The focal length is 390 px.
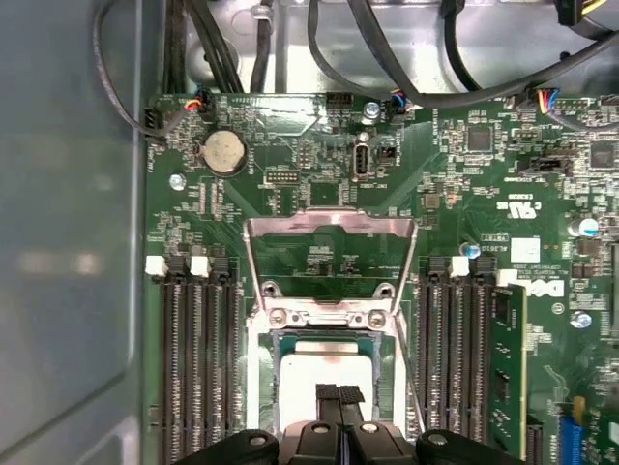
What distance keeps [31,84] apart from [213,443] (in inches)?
6.56

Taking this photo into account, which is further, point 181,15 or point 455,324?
point 181,15

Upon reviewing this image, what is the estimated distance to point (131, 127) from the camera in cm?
17.8

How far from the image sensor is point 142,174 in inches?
7.40

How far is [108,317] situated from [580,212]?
8.73 inches

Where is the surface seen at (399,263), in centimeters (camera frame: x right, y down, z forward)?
(4.4, 1.2, 18.4)

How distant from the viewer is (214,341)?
18.5 centimetres

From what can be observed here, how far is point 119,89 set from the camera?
0.169 m

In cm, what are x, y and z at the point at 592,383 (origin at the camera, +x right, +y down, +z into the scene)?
(13.5, 6.9, 18.0)

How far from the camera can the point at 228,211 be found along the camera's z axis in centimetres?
18.7

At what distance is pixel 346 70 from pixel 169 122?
9.4 centimetres

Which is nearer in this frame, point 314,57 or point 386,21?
point 314,57

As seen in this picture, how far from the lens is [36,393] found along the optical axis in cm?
12.2

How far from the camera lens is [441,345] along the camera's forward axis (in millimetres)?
181

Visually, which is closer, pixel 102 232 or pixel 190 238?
pixel 102 232

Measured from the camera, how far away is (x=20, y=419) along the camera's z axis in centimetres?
11.6

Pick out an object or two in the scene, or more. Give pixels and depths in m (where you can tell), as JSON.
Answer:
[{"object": "round coin battery", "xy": [224, 151], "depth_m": 0.181}, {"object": "cpu cover", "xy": [330, 225]}]

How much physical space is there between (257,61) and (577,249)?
18.4 centimetres
